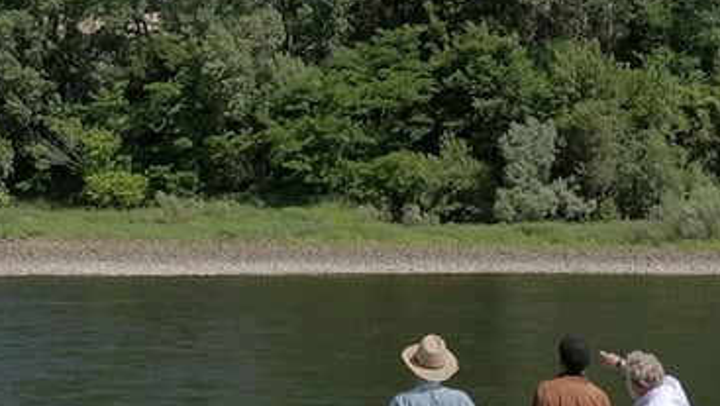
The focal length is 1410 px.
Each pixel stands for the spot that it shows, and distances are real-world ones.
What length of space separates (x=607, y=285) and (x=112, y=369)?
2093 cm

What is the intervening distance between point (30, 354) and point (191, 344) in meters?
3.51

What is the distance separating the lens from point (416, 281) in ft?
149

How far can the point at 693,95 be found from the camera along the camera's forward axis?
60.8 meters

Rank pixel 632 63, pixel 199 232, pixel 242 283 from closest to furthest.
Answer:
pixel 242 283
pixel 199 232
pixel 632 63

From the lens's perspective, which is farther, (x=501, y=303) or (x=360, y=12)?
(x=360, y=12)

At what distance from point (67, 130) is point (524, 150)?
816 inches

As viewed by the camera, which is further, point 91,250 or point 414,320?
point 91,250

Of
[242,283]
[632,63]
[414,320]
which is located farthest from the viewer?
[632,63]

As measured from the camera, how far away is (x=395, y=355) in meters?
27.8

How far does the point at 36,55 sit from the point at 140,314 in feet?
106

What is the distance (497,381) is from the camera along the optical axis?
24.6 m

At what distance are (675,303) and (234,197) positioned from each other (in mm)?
27580

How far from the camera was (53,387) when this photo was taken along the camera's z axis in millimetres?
24271

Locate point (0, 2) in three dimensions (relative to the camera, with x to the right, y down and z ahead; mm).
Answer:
(-16541, -9206, 65272)

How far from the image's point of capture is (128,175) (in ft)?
202

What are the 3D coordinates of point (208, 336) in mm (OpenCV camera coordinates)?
(-3381, 2985, 31447)

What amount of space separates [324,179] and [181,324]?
26.8 metres

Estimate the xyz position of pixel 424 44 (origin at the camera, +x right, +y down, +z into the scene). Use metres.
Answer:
(2.93, -7.18, 64.30)

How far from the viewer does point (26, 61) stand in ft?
216

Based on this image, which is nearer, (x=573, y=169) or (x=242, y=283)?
(x=242, y=283)

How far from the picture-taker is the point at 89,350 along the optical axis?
29184 mm

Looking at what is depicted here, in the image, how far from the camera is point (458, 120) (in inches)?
2409
